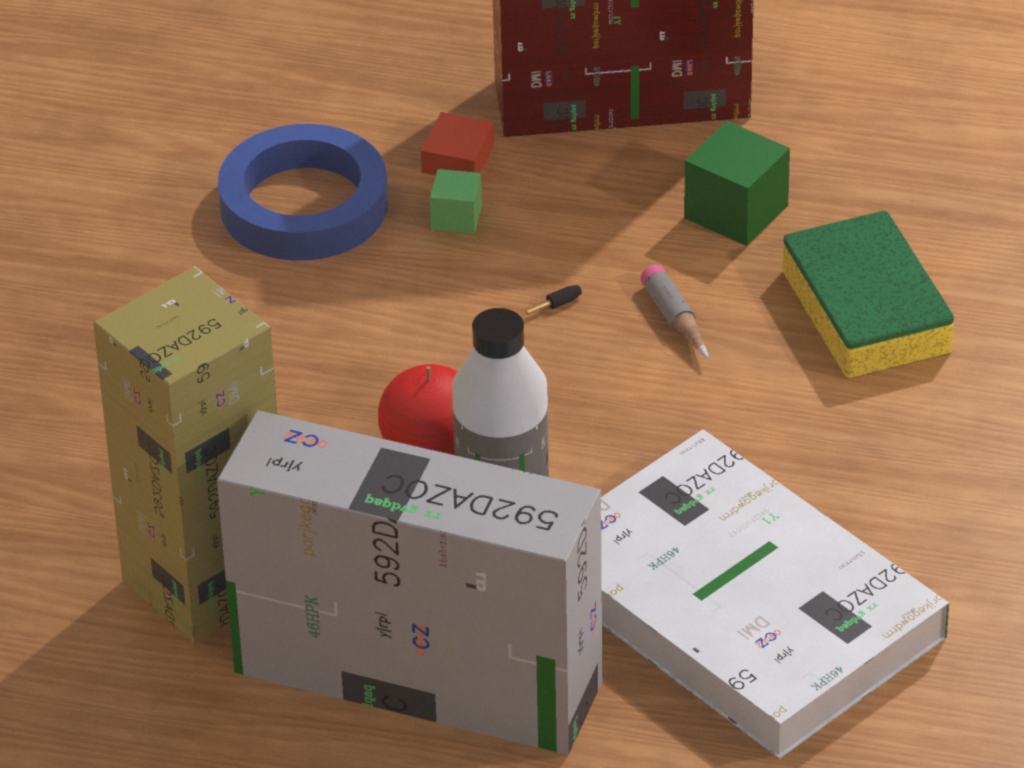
[INFO] point-to-point distance the block seen at (457,144)–the marker seen at (672,305): 0.21 meters
[INFO] the book seen at (755,594)–the spot at pixel (753,136) distance: 0.39 meters
[INFO] the spot at pixel (29,247) camera depth: 2.81 meters
